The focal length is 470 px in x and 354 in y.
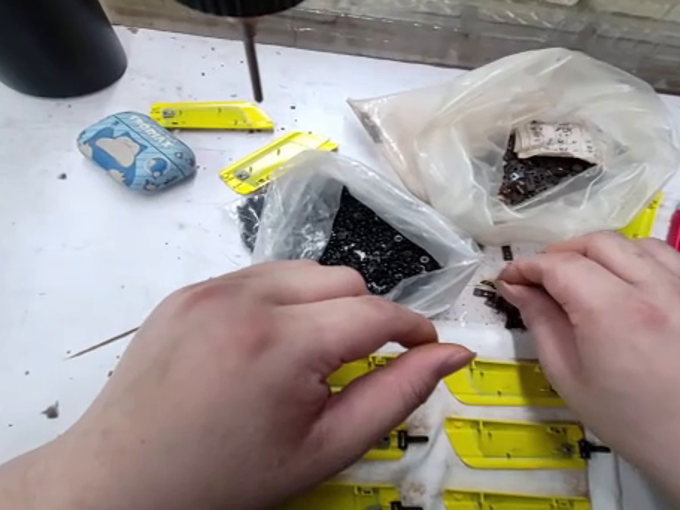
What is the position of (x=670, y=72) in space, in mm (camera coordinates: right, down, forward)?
(250, -183, 346)

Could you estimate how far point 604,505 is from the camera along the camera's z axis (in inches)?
9.64

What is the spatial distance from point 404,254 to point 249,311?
151 millimetres

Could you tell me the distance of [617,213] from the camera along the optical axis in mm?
278

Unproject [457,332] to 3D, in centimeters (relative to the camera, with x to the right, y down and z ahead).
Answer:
(6.8, 5.9, 27.0)

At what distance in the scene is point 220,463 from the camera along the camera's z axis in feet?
0.45

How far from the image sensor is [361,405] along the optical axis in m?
0.16

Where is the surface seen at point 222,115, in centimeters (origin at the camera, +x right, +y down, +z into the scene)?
(-7.7, -12.1, 30.7)

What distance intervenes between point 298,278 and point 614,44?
13.17 inches

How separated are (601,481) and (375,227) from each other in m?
0.22

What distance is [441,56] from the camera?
0.36m

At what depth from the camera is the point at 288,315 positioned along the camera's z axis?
14.4cm

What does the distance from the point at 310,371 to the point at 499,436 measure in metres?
0.17

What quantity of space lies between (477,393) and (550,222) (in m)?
0.13

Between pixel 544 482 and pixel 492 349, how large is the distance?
0.09 meters

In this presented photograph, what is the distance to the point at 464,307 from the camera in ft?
0.91

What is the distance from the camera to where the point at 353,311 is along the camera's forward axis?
15.5cm

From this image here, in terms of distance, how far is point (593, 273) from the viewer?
211 mm
